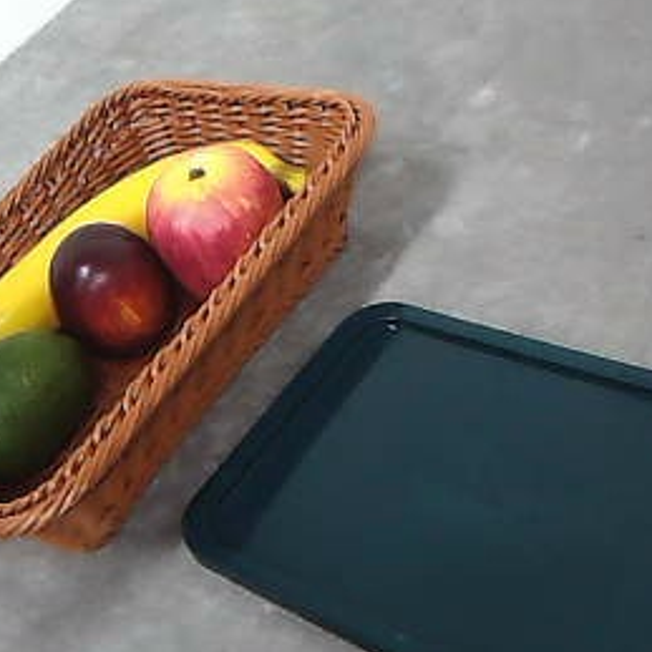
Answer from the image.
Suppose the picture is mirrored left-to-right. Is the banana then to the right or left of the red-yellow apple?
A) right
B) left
A) right
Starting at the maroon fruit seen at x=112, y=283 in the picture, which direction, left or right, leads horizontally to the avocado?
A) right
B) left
B) left
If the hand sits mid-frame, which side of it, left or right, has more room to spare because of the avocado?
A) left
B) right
B) right
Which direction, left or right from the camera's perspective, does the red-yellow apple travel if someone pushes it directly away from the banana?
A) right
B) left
A) right
